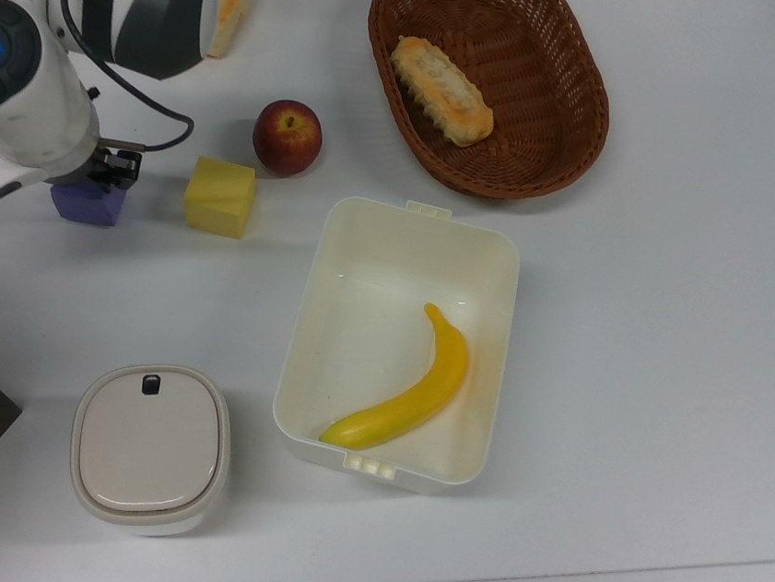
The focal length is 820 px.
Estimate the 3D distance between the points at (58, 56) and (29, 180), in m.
0.15
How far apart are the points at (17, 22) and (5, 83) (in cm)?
4.0
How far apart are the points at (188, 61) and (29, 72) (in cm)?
12.7
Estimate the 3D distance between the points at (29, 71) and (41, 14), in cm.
4.9
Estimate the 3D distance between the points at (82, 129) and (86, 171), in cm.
9.7
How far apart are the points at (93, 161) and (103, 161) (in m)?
0.03
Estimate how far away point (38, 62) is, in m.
0.53
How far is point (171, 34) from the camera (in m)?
0.58
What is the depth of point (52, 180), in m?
0.73
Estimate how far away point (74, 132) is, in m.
0.64
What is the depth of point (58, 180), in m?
0.73
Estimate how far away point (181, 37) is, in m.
0.59
